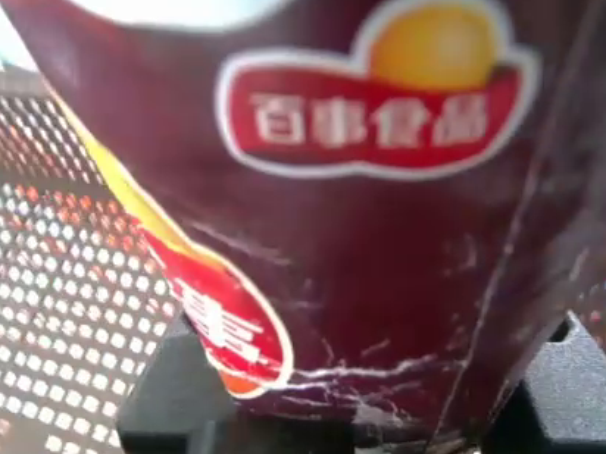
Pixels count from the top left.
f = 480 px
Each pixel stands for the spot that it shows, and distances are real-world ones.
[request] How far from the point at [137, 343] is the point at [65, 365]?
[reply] About 1.7in.
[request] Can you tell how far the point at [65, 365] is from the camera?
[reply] About 10.5in.
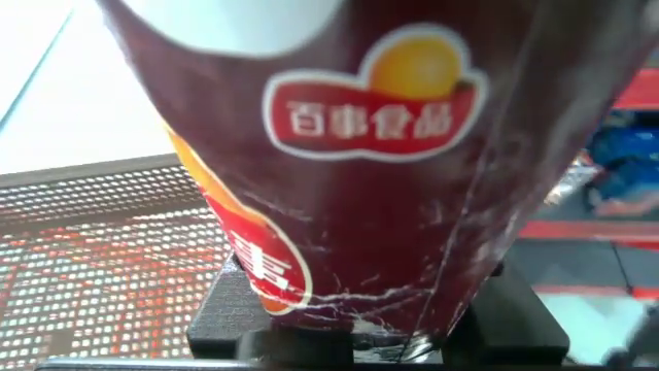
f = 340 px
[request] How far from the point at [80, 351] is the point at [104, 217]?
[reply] About 6.0in.
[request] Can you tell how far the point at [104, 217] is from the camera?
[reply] About 16.4in.
